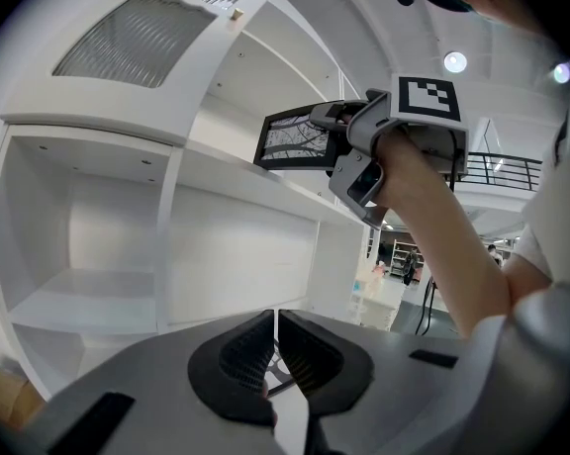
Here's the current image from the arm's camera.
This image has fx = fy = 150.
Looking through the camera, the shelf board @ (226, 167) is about 22.4 centimetres away.
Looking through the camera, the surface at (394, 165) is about 11.7 centimetres away.
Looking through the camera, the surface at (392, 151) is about 11.4 centimetres away.
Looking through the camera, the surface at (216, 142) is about 40.0 centimetres away.
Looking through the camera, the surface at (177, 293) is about 34.7 centimetres away.
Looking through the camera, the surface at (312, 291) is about 76.2 centimetres away.
